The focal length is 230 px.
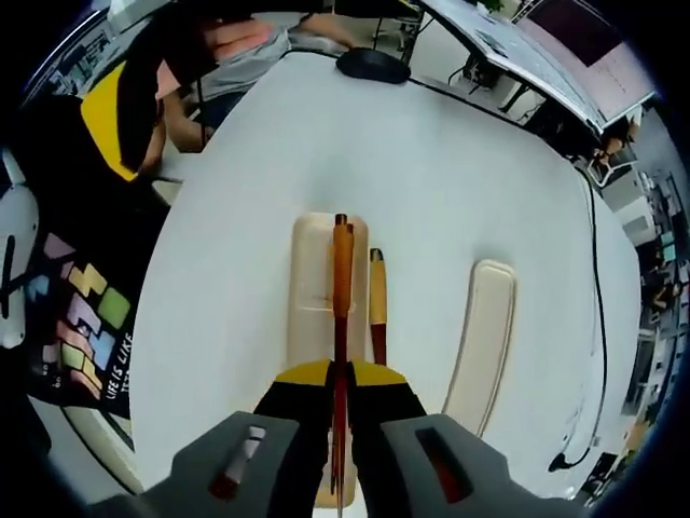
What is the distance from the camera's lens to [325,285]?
162 mm

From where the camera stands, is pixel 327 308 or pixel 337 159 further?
pixel 337 159

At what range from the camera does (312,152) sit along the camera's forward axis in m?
0.194

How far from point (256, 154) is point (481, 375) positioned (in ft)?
0.939

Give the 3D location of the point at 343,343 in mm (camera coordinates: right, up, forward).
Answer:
(1, -48, 122)

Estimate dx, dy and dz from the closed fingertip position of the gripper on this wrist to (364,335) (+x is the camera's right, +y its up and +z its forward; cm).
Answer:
(0.5, 0.0, 2.7)

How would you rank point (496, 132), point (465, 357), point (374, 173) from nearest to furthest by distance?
point (465, 357)
point (374, 173)
point (496, 132)

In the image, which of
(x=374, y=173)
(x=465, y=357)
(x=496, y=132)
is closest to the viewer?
(x=465, y=357)

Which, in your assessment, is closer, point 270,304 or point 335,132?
point 270,304

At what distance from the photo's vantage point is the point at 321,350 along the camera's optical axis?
0.150 metres

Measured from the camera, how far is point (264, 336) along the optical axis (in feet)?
0.500

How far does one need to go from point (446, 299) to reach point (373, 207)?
0.313 ft

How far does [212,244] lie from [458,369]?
8.90 inches

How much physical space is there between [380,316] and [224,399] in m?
0.140

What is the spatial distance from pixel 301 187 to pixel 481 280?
6.85 inches

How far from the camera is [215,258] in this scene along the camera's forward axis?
0.541 feet

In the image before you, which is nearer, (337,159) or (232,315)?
(232,315)

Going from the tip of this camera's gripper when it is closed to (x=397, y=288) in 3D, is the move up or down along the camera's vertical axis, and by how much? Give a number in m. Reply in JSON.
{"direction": "up", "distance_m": 0.032}

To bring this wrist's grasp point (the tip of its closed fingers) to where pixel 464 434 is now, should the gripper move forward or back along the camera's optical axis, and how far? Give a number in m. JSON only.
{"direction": "back", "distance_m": 0.083}

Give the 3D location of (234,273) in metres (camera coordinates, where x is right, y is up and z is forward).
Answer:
(-0.083, -0.013, 0.163)

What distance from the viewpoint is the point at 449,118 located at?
0.222 meters

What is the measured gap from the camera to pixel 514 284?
17.0 cm

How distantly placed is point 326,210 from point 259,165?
0.262 ft

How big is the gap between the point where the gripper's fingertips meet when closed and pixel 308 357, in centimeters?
4.3

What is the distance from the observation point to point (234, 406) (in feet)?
0.446

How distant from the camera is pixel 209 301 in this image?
156 millimetres

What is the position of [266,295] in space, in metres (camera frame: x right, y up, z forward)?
(-0.055, -0.028, 0.160)
